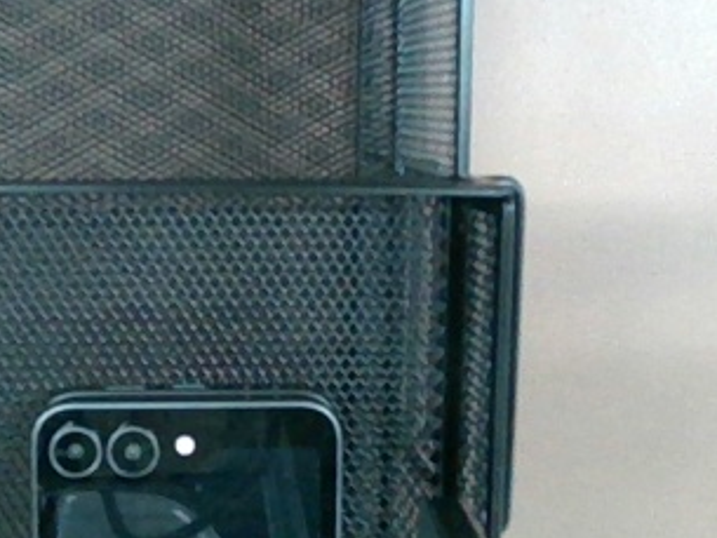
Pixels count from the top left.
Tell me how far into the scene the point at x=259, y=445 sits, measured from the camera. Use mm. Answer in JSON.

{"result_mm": 214}

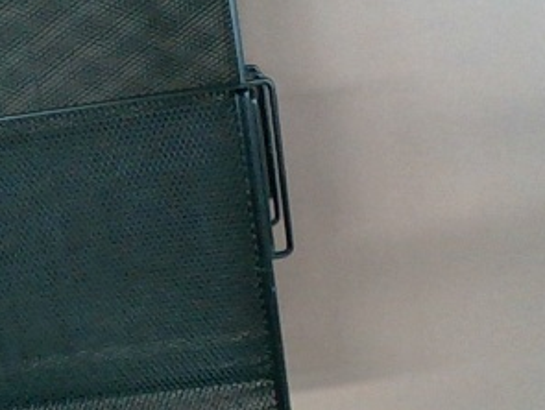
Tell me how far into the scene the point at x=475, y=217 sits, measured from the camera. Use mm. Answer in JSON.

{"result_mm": 507}

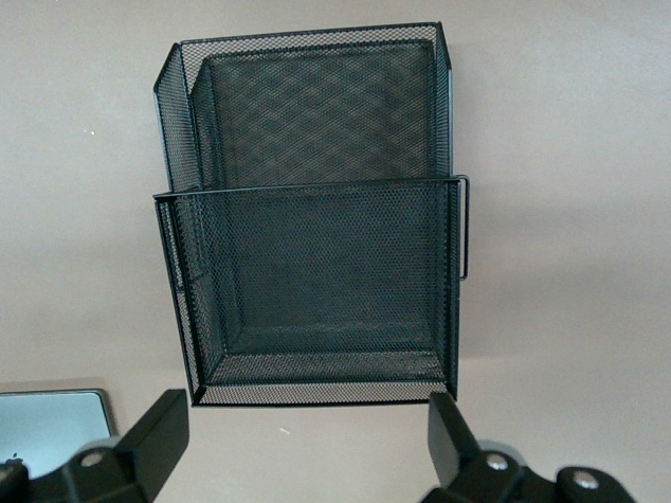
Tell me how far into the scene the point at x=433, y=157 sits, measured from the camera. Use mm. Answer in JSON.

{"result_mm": 455}

